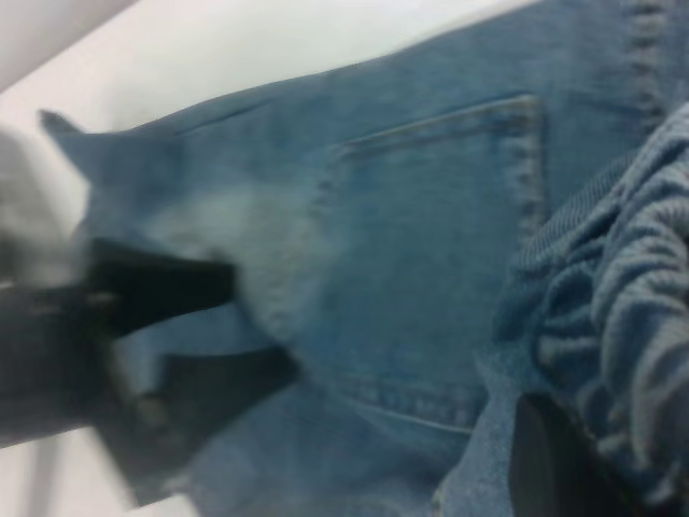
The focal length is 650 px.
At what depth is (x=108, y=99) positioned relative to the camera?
1.567 feet

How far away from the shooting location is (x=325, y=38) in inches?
12.86

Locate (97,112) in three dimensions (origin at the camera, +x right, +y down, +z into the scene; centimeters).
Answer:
(-17.8, -11.2, 48.9)

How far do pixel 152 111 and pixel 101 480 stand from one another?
0.836 ft

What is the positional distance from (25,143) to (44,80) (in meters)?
0.059

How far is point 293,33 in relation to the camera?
0.343m

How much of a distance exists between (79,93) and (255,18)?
0.697ft

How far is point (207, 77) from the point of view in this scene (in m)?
0.391

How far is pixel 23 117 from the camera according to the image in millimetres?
585

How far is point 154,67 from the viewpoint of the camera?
434 mm

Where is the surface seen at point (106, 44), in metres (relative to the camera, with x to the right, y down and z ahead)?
(-0.171, -0.162, 0.486)

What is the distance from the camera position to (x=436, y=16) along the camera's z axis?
0.921 feet

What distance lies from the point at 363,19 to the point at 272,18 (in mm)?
67

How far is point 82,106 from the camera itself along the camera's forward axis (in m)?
0.506

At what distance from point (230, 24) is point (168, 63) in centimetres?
6.5

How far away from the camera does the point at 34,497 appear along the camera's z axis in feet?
1.746

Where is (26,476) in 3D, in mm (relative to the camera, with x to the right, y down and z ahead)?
(-257, 175, 544)

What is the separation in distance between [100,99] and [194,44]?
4.72 inches
